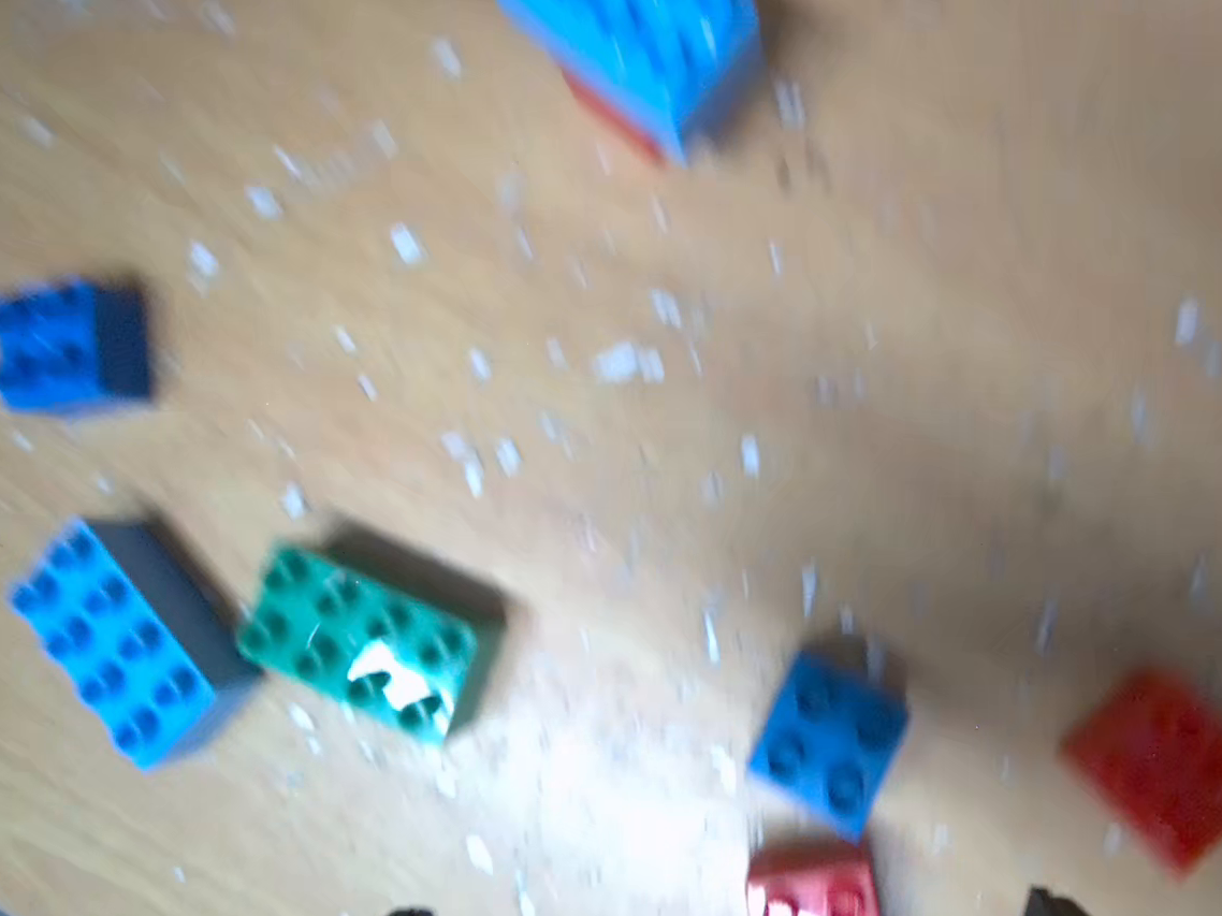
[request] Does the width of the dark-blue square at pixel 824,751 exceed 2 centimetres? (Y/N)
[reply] Y.
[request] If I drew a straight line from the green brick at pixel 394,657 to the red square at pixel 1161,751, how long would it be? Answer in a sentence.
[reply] They're about 19.0 centimetres apart.
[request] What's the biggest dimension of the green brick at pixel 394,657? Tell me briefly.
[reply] 6.5 centimetres or so.
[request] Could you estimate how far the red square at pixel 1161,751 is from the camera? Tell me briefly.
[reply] 16.7 centimetres, roughly.
